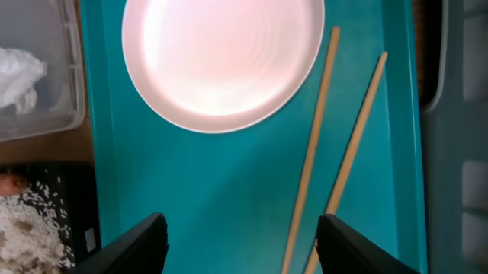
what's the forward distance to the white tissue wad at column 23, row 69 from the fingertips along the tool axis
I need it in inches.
Something like 7.8 in.
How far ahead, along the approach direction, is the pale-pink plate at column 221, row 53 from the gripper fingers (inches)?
Approx. 6.9 in.
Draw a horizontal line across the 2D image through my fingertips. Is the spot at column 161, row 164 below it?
No.
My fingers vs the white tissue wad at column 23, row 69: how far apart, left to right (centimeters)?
23.8 cm left to line up with the white tissue wad at column 23, row 69.
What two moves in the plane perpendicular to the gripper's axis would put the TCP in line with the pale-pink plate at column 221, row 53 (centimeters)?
Aligning the claw with the pale-pink plate at column 221, row 53 in the end effector's frame takes 2.0 cm left and 4.5 cm up.
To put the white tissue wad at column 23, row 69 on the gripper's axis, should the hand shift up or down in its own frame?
In the gripper's own frame, the vertical direction toward the white tissue wad at column 23, row 69 is up.
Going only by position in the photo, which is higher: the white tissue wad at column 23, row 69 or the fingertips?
The white tissue wad at column 23, row 69 is higher in the photo.
